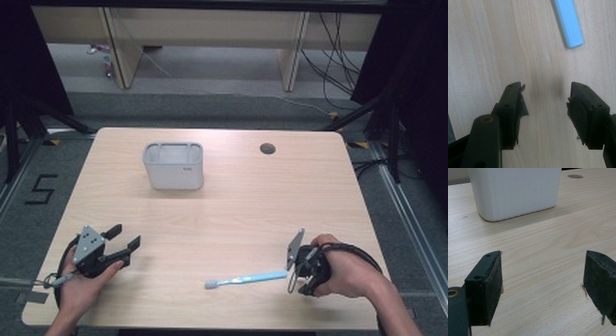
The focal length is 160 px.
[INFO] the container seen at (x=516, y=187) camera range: 238 millimeters.
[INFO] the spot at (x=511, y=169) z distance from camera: 218 millimeters.
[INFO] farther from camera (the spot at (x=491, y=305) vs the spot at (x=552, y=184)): The spot at (x=552, y=184).
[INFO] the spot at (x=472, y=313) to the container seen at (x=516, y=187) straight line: 207 millimeters.
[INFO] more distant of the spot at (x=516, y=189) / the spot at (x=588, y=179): The spot at (x=588, y=179).
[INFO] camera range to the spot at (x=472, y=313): 71 millimeters.
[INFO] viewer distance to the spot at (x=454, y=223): 253 millimeters.
